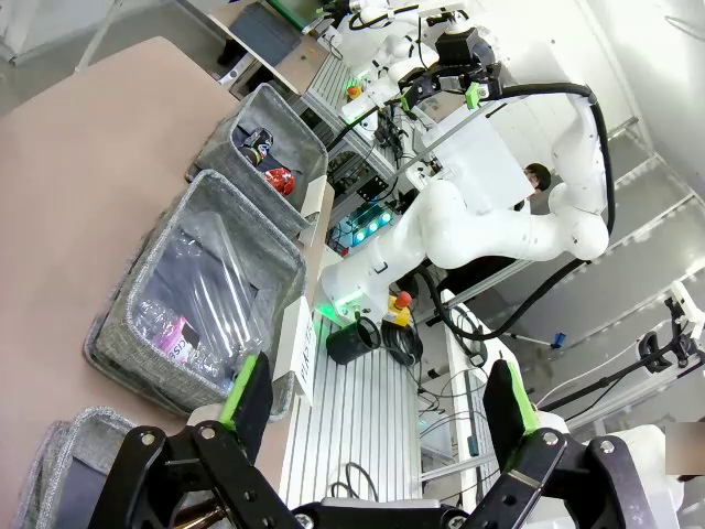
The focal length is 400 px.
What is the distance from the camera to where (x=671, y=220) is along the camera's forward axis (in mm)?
1076

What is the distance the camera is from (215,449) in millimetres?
81

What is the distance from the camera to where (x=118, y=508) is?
0.203 ft

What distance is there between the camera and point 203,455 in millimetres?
79

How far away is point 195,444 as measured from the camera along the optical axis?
8.4 centimetres

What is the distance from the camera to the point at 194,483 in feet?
0.271

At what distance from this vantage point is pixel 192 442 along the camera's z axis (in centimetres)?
8.7

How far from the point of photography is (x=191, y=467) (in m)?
0.082

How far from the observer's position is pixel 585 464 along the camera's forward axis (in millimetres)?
81
